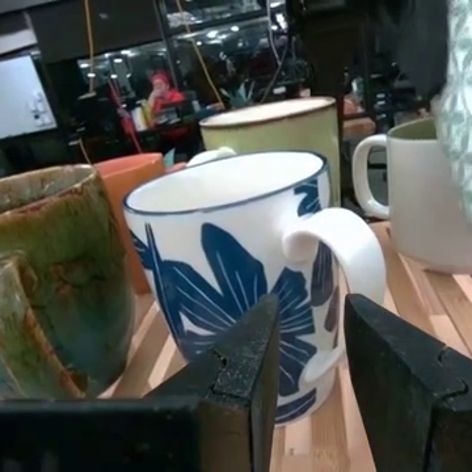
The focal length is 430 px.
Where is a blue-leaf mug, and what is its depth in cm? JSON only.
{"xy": [231, 262], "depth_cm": 14.6}
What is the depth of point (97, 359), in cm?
21.7
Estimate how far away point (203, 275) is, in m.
0.149
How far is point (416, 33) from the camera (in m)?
0.183
